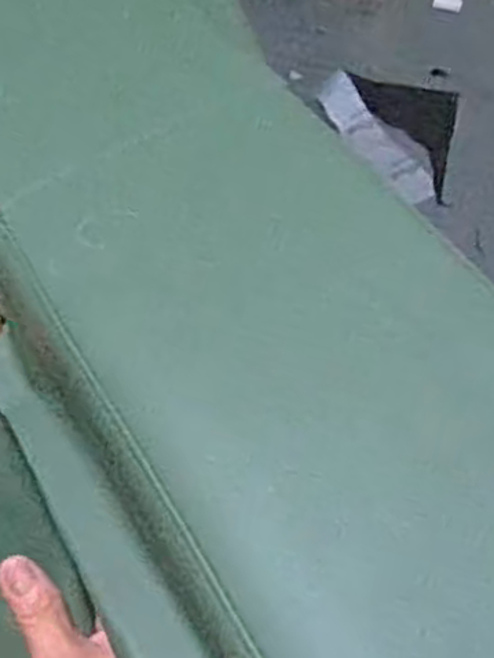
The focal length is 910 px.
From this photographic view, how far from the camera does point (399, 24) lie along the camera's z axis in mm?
1327

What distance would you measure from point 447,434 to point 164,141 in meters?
0.205

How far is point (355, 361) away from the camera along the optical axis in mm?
389

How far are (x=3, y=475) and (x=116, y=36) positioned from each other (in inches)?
9.93

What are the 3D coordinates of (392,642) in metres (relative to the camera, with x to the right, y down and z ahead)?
(0.057, 0.122, 0.357)

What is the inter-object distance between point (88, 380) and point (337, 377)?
0.364 ft

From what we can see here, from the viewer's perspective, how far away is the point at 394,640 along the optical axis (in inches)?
14.05

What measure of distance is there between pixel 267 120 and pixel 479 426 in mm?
194

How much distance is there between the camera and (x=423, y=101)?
1214 mm

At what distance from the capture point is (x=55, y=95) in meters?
0.483

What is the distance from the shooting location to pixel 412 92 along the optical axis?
1218 mm

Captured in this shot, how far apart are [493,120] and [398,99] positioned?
0.412 feet

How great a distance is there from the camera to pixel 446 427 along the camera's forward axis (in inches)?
14.79

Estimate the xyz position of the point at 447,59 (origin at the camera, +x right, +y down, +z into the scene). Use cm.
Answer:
(27.8, -37.4, 128.5)

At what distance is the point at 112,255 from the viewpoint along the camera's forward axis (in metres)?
0.427

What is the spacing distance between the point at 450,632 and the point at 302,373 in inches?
4.69

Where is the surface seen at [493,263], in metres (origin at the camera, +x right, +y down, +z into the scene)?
(0.291, -0.077, 1.096)

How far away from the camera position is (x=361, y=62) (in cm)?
129.0
